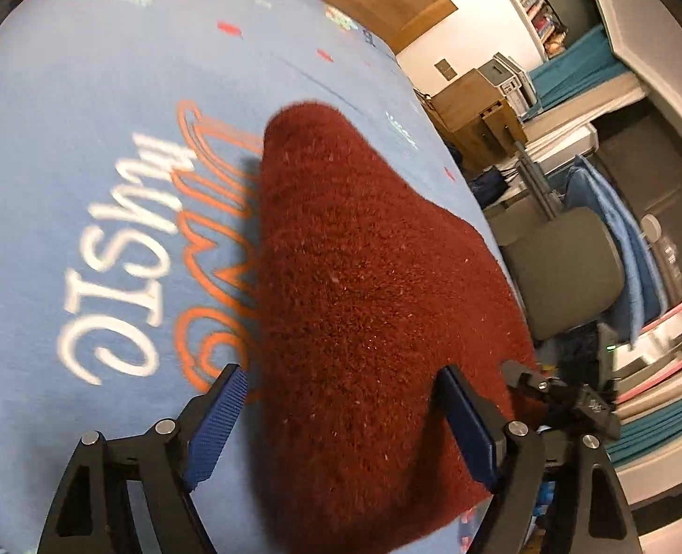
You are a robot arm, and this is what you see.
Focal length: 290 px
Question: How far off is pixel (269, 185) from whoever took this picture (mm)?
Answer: The depth is 149 mm.

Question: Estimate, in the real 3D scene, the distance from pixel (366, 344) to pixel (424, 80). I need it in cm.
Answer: Roughly 209.2 cm.

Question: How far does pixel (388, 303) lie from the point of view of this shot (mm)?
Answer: Approximately 122 mm.

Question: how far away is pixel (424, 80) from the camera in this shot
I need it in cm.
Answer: That's 159.0 cm.

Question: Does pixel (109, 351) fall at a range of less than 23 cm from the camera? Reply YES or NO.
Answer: YES

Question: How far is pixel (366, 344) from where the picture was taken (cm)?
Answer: The depth is 11.1 cm.

